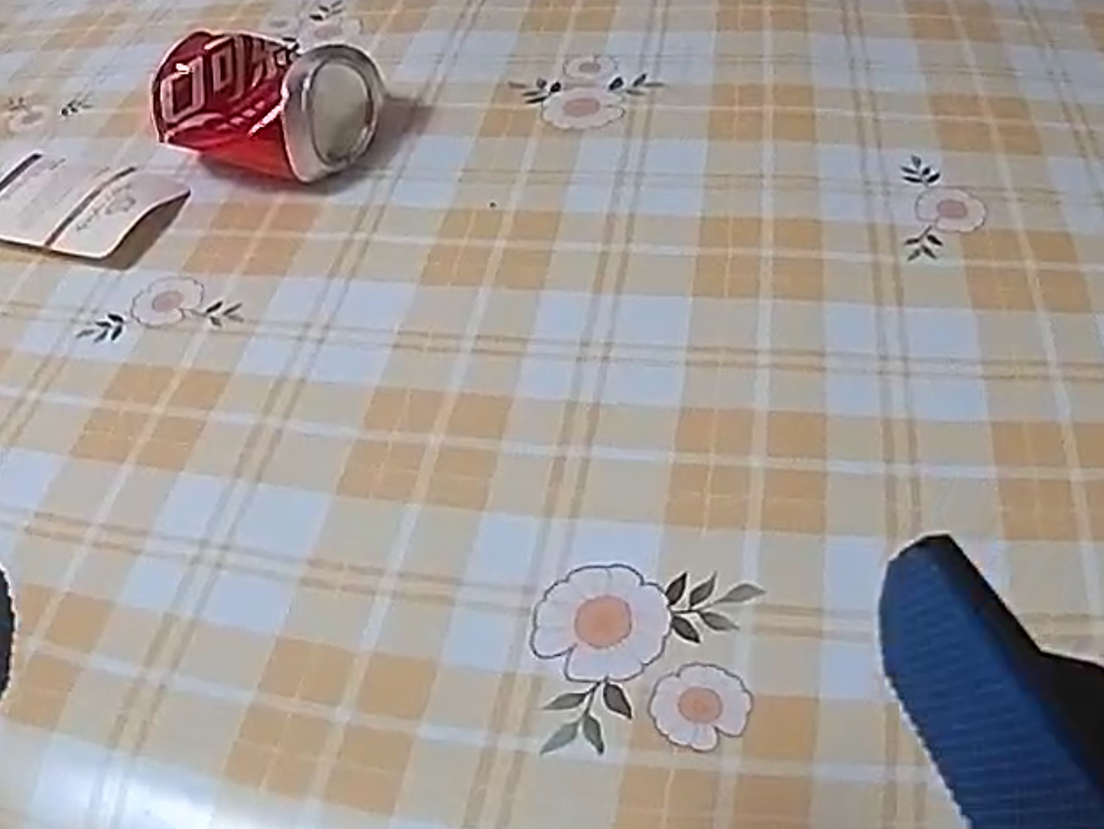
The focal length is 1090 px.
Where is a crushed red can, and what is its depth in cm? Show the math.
Pixel: (256, 104)
Edges: (154, 94), (378, 121)
Span in the image = √((378 − 154)² + (121 − 94)²) = 226 px
Physical span ≈ 10.6 cm
Depth = focal length × physical span ÷ span in the image = 1090 × 10.6 ÷ 226 = 51.1 cm
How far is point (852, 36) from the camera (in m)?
0.534
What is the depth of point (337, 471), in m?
0.356
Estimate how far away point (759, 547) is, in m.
0.307
